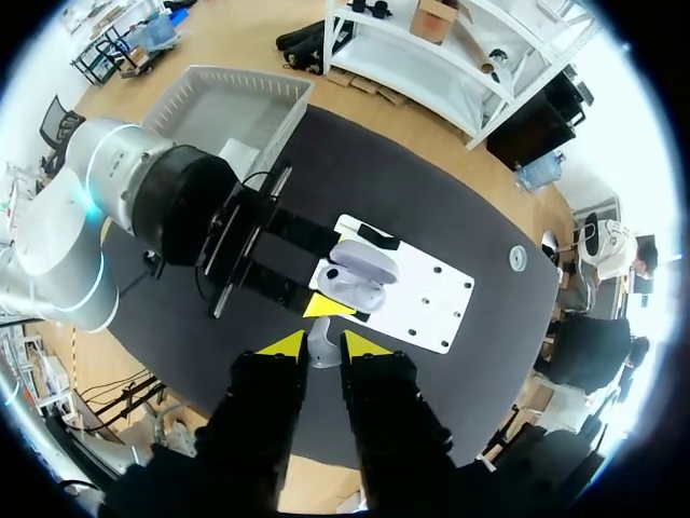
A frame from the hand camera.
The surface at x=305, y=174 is 0mm above the table.
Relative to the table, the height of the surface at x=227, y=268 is 222mm.
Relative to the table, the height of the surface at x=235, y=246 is 221mm.
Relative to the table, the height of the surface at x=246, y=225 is 220mm.
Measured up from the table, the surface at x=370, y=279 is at 227mm.
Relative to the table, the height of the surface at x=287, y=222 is 211mm.
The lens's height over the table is 380mm.
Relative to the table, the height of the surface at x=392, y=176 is 0mm.
